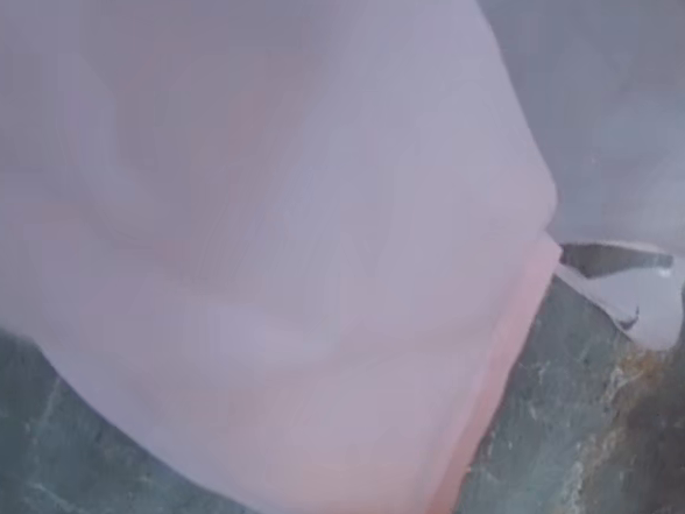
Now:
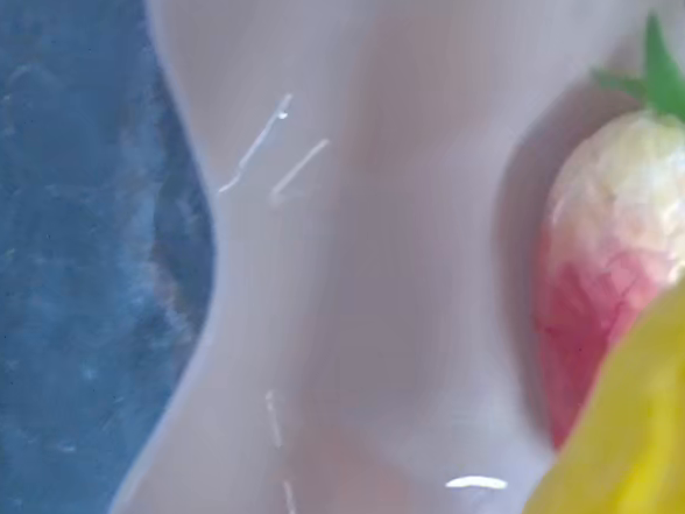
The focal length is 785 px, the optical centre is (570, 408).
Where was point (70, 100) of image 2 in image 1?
[501, 493]
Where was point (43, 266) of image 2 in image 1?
out of view
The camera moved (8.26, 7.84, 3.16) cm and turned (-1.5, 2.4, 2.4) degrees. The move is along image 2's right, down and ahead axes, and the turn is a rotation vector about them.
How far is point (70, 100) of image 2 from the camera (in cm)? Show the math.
In image 1: (501, 493)
Lens distortion: small, but non-square pixels can throw off triangulation
Estimated depth ≈ 16.9 cm
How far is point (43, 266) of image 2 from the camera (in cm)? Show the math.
In image 1: out of view, so can't triangulate
Estimated depth ≈ 18.0 cm
